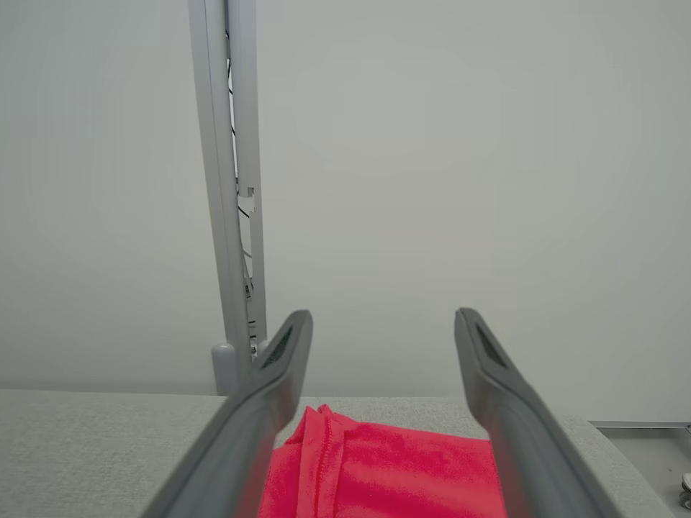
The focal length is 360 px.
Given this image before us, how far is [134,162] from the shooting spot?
49.5 centimetres

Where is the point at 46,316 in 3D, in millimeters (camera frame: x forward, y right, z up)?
(590, -473, -91)

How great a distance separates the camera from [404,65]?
0.447 m

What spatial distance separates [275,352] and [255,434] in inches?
0.90

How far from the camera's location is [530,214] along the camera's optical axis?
1.735 feet

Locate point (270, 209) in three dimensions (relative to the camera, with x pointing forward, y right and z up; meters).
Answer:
(0.536, -0.110, 0.072)

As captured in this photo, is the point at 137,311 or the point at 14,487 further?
the point at 137,311

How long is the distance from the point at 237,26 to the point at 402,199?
302 mm

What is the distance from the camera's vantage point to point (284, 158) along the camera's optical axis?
0.503 m

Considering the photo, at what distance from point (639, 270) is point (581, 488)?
69.4cm

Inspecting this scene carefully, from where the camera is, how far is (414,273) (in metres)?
0.578

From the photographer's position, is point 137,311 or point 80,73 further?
point 137,311

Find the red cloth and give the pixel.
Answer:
(386, 467)

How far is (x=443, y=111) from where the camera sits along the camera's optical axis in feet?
1.540

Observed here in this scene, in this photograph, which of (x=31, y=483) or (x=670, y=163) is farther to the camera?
(x=670, y=163)

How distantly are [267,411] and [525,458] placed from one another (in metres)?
0.052

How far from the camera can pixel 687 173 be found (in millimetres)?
488

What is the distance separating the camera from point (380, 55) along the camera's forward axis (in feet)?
1.457
